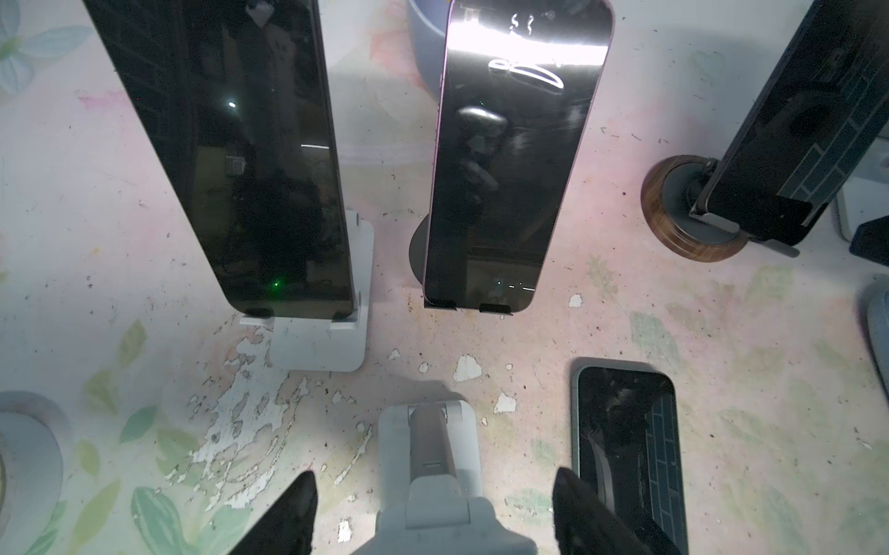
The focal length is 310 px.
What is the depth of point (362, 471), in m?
0.211
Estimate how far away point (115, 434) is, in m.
0.210
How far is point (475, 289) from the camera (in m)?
0.194
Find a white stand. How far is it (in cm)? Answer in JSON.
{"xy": [313, 345], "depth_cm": 22.2}
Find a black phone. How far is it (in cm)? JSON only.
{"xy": [625, 426], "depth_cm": 21.6}
